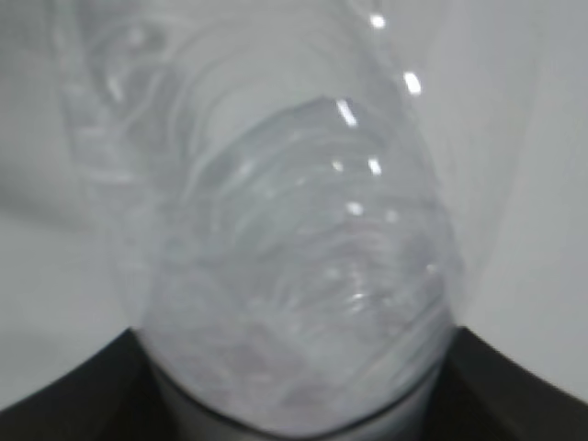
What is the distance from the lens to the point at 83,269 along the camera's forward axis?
240mm

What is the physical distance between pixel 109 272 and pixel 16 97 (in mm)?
104

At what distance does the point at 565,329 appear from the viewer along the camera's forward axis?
368 millimetres

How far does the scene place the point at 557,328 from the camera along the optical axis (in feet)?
1.200

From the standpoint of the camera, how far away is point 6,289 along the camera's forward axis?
0.209 m

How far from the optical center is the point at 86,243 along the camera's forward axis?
9.67 inches

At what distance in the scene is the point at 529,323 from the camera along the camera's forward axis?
36.0 centimetres

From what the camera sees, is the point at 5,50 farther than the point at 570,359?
No

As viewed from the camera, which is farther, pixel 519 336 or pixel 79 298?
pixel 519 336

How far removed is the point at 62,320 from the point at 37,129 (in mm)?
102

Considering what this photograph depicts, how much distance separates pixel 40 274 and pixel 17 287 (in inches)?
0.47

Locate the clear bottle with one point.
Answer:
(294,277)

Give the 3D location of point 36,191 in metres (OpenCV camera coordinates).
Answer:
(-0.133, -0.006, 0.233)

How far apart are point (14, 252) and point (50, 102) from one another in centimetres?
8.8

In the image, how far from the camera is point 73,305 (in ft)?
0.758

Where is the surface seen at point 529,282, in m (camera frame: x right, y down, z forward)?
(0.187, 0.063, 0.363)

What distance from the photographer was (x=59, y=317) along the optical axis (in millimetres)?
224
